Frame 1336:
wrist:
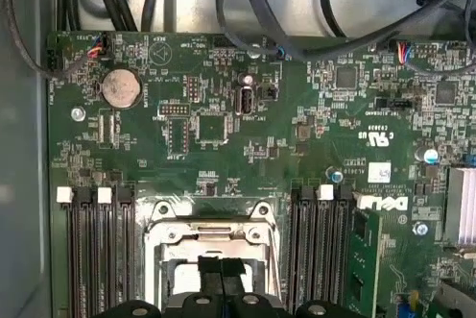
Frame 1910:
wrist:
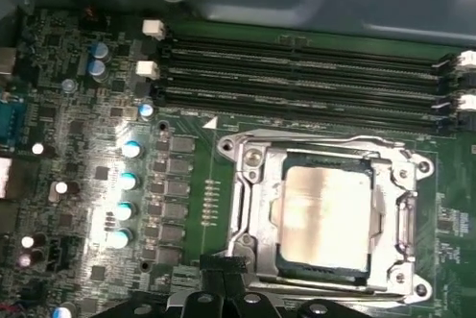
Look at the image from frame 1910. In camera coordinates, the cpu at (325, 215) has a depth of 0.172 m.
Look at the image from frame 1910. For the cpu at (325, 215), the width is 0.044 m.
